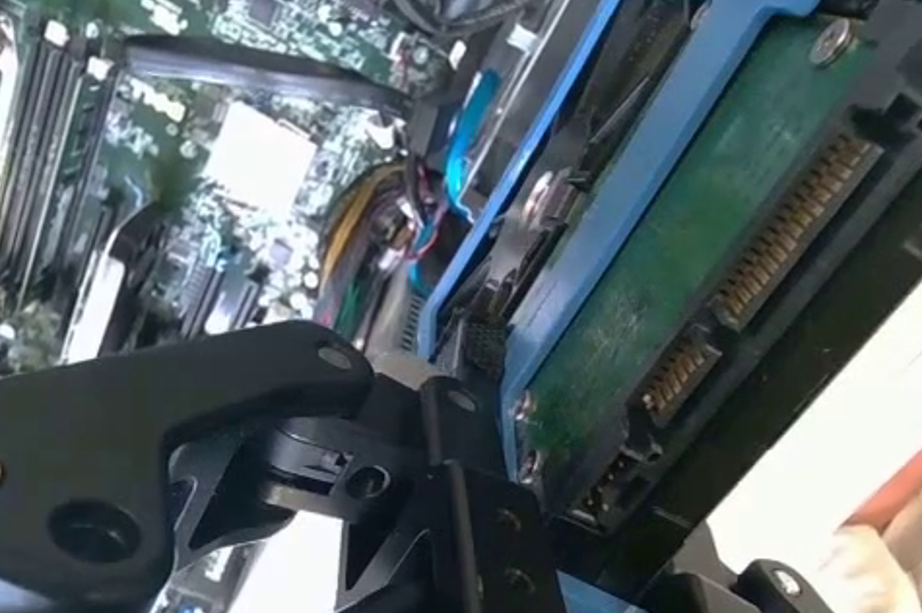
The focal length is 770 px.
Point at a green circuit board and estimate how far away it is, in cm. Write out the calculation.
Position in the image: (769, 117)
Edge pixels: (542, 461), (809, 61)
Size in pixels = sqrt((809 - 542)**2 + (461 - 61)**2) = 481 px
Real size ~ 6.3 cm
Depth = focal length * real size / size in pixels = 770 * 6.3 / 481 = 10.1 cm
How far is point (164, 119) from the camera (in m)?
0.380
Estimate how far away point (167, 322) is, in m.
0.438
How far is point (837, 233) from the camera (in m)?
0.083
